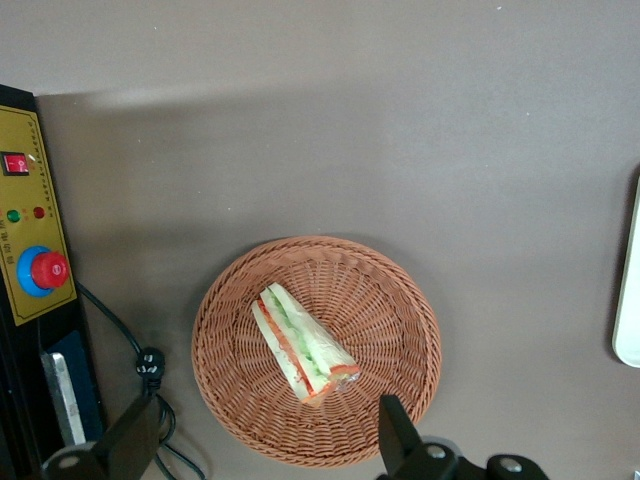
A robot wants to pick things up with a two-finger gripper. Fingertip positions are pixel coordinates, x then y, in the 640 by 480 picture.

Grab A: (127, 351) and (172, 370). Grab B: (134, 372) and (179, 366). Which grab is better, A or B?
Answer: B

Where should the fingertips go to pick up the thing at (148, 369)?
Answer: [[133, 366], [178, 360]]

